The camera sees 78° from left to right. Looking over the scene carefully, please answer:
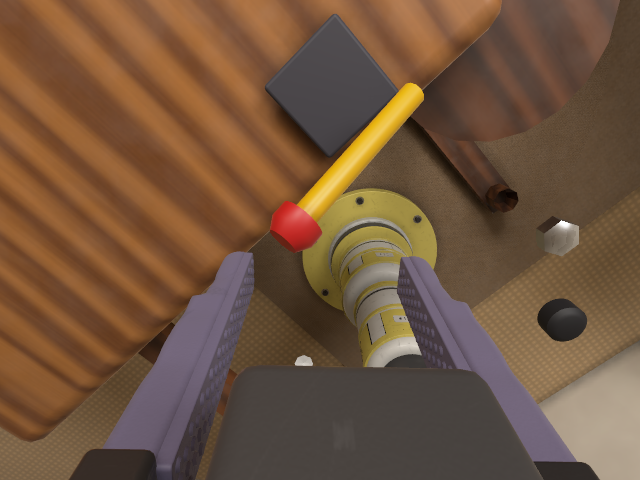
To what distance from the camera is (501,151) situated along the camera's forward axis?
1160 mm

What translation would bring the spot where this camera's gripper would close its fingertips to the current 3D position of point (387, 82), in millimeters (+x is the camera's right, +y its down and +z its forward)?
(59, -157, 193)

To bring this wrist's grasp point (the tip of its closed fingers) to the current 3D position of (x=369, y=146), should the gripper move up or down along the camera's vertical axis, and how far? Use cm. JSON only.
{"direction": "up", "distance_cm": 8.3}

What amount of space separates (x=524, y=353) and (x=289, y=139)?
1.386 m

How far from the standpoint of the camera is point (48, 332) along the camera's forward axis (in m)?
0.479

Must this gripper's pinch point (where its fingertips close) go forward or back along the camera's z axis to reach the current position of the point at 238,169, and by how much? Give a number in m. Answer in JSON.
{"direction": "forward", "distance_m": 0.243}

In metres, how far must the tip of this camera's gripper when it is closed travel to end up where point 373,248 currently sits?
0.878

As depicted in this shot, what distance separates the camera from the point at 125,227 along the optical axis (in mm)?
432

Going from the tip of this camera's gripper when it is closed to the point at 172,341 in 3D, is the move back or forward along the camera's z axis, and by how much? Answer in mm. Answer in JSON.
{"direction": "back", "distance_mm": 63}

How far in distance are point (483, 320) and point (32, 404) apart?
1.281m

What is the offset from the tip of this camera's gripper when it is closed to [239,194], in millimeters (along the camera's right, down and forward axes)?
(-88, -62, 252)

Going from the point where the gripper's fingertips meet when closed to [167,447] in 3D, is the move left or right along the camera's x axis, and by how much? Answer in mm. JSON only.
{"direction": "left", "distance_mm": 31}

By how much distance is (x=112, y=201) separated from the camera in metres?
0.421

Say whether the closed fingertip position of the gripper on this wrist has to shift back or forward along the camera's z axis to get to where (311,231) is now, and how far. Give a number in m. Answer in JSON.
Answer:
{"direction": "forward", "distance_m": 0.100}

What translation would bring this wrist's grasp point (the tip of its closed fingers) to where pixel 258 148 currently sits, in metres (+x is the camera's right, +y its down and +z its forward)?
(-0.065, -0.106, 0.235)

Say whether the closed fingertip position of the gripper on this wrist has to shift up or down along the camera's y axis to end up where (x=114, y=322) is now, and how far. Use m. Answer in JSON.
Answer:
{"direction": "down", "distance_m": 0.085}

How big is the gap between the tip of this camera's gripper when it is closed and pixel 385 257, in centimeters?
82.7

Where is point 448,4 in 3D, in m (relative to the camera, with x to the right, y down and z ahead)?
(0.116, -0.213, 0.359)

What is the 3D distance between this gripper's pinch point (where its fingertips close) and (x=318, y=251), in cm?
106.2

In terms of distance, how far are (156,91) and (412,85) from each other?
242 millimetres
